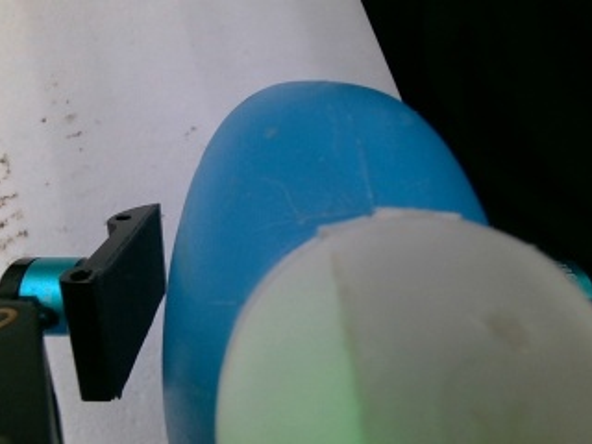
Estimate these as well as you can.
In camera coordinates, the spot at [80, 163] has a depth of 20.9 cm.
The spot at [37, 293] is at a depth of 8.1 cm.
From the viewpoint of this photo, the spot at [163, 41] is 22.6 cm away.
From where the picture was taken, the spot at [17, 217] is about 20.1 cm away.
The spot at [128, 176] sits 21.2 cm from the camera.
The distance from the camera to the spot at [24, 295] comes out to 8.1 cm.
